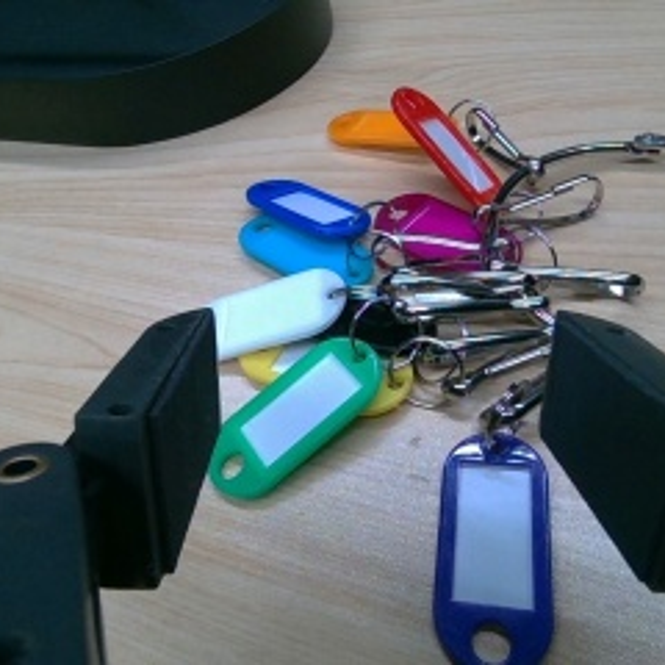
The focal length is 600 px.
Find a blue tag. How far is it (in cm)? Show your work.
Pixel: (494, 566)
Edge pixels: (439, 550), (550, 550)
Apparent size = 550 - 439 = 111 px
Actual size ≈ 2.1 cm
Distance = focal length * actual size / apparent size = 600 * 2.1 / 111 = 11.4 cm
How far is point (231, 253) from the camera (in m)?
0.189
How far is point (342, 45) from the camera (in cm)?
26.3
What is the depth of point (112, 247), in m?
0.200
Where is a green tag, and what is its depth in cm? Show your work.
Pixel: (289, 422)
Edge pixels: (214, 484), (373, 350)
Apparent size = sqrt((373 - 214)^2 + (484 - 350)^2) = 208 px
Actual size ≈ 4.8 cm
Distance = focal length * actual size / apparent size = 600 * 4.8 / 208 = 13.8 cm
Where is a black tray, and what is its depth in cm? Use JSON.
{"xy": [1, 81], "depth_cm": 23.4}
